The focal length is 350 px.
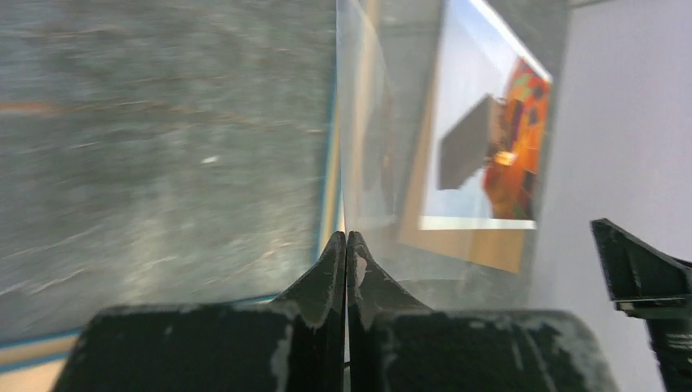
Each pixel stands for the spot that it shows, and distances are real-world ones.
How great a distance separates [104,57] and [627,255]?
440 mm

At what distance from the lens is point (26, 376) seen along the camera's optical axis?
0.530 ft

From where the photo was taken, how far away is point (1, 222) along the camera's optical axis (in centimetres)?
15.6

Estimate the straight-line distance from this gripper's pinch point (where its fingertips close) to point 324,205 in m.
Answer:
0.14

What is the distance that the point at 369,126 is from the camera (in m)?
0.32

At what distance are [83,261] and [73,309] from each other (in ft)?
0.08

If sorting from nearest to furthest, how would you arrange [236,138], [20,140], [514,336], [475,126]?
[514,336] → [20,140] → [236,138] → [475,126]

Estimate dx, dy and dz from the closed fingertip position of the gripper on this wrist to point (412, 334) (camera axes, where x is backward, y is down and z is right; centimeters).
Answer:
(11.7, -0.6, 0.8)

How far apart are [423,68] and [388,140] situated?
94 millimetres

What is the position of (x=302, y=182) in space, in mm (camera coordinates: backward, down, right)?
(-273, -11, -38)

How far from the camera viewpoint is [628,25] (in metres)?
0.73

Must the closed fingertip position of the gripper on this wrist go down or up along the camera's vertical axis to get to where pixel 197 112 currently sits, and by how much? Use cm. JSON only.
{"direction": "up", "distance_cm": 6.9}

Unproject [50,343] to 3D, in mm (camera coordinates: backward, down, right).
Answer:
(-170, 71, -147)

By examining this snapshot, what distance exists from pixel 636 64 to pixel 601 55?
71mm

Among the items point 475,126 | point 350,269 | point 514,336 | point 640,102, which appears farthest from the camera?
point 640,102

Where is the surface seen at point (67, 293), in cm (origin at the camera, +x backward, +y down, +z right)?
(-17.5, 4.8, -14.3)

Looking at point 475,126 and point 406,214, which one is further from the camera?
point 475,126

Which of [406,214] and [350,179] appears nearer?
[350,179]

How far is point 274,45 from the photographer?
0.794 feet

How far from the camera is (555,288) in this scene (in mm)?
748

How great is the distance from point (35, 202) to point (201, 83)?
10.3cm

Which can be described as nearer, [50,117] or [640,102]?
[50,117]

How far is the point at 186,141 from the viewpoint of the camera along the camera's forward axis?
0.21 m

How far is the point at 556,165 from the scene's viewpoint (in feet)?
2.50

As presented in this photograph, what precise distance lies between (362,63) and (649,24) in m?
0.75

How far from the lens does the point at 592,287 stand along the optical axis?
0.70 meters

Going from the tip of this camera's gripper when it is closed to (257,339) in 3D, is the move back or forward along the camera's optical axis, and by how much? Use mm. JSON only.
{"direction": "back", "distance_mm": 117}
